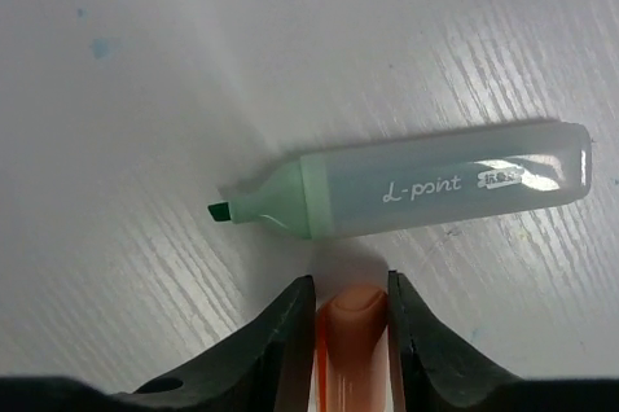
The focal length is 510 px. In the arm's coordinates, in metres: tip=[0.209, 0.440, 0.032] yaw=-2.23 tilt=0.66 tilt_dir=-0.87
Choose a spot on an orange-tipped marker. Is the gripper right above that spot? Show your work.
Orange-tipped marker: at (350, 324)
Spot straight below the gripper: (351, 285)
Offset right in the image ~ -0.003 m
Offset up in the image ~ -0.005 m
Image right, in the arm's axes = (cos(yaw), sin(yaw)) = (cos(-2.23), sin(-2.23)) = (-0.612, -0.790)
Image up, in the arm's axes = (-sin(yaw), cos(yaw)) = (0.790, -0.612)
Move = offset right * image right + offset up * image up = -0.003 * (-0.612, -0.790) + (-0.005) * (0.790, -0.612) = (-0.002, 0.005) m
Goal = tip + move = (0.209, 0.440) + (-0.002, 0.005) = (0.207, 0.445) m
Distance to move = sqrt((-0.002)**2 + 0.005**2) = 0.005 m
Lined up (within 0.02 m)? 0.005 < 0.02, so yes
